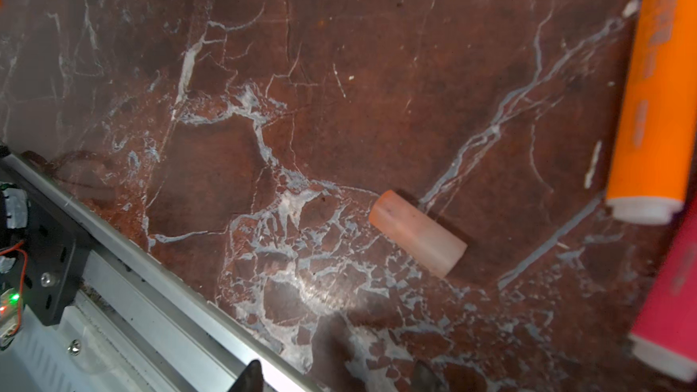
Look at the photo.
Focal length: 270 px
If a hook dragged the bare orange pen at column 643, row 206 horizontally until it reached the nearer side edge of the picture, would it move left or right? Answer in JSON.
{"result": "right"}
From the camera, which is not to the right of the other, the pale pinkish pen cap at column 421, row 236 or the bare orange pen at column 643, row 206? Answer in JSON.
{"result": "the pale pinkish pen cap"}
